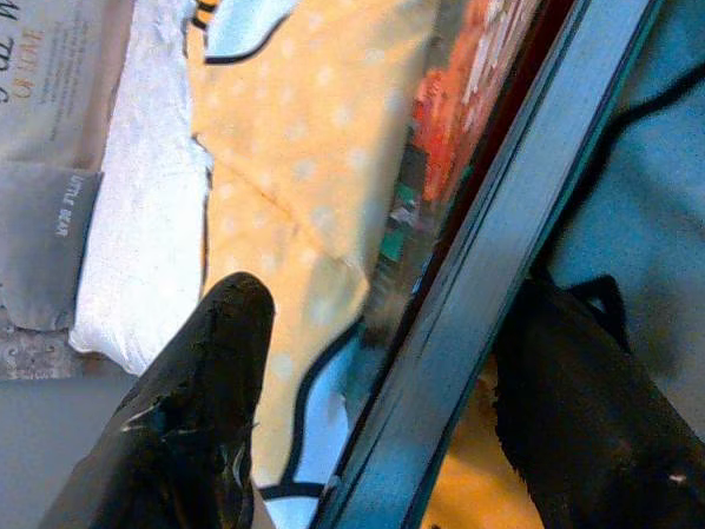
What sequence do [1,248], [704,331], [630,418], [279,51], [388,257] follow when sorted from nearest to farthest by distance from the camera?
[630,418], [704,331], [388,257], [279,51], [1,248]

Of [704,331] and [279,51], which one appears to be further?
[279,51]

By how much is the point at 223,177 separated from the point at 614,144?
22.5cm

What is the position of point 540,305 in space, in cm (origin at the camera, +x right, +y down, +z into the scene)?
(3.2, 0.7, 8.1)

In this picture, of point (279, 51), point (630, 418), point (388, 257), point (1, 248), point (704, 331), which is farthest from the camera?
point (1, 248)

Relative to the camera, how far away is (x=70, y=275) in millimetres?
1082

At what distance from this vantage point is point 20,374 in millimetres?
1129

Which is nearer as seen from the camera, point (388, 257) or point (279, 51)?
point (388, 257)

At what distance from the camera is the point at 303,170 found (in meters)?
0.227

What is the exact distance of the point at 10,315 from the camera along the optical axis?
1048mm

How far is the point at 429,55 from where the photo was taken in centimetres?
19.6

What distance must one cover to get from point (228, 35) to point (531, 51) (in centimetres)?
28.1

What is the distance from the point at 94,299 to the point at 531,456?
3.271 feet

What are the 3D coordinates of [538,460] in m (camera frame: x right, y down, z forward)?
(0.030, 0.031, 0.077)

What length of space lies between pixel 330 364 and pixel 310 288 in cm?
3.6

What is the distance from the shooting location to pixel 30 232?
1.030m

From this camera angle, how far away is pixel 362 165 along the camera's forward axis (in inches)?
8.31

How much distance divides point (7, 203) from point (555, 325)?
1240 millimetres

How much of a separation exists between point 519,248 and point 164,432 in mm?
62

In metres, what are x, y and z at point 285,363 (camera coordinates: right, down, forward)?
(-0.031, 0.045, 0.220)

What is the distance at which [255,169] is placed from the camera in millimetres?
257

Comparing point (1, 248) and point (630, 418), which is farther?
point (1, 248)

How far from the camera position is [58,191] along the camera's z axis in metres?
1.058
